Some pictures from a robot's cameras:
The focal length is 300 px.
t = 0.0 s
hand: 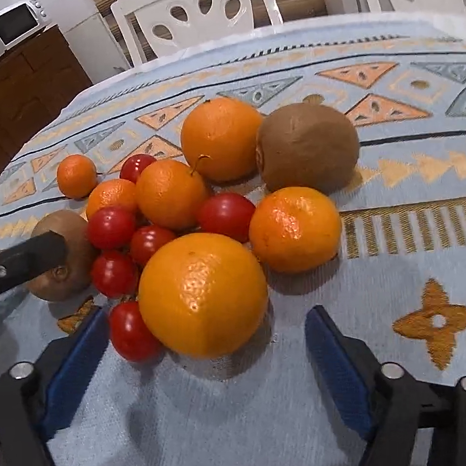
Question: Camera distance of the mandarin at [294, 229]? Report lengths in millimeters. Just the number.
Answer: 128

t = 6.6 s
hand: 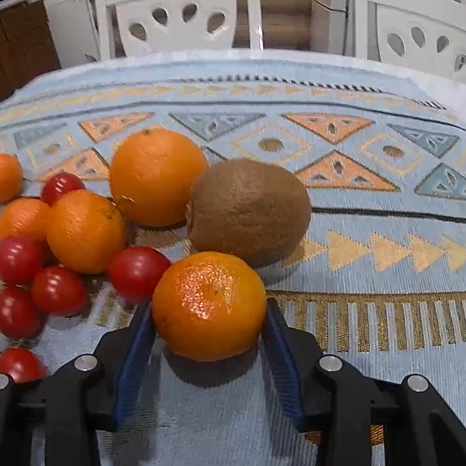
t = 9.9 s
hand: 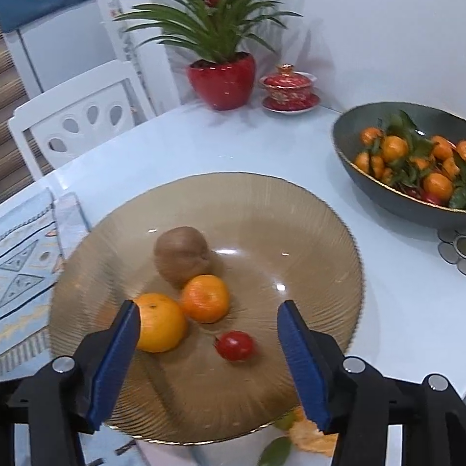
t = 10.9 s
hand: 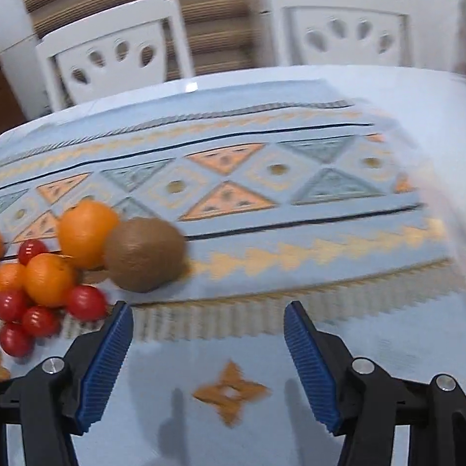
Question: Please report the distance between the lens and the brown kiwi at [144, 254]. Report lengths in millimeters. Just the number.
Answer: 195

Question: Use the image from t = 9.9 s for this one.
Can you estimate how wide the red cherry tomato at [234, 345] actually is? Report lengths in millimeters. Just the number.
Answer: 30

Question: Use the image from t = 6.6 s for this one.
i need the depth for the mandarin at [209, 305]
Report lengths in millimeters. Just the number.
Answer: 101

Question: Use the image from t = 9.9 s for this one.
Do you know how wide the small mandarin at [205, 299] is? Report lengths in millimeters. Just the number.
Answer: 45

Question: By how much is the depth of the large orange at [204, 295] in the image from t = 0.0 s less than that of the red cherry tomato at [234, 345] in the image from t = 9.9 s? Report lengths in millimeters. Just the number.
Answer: 121

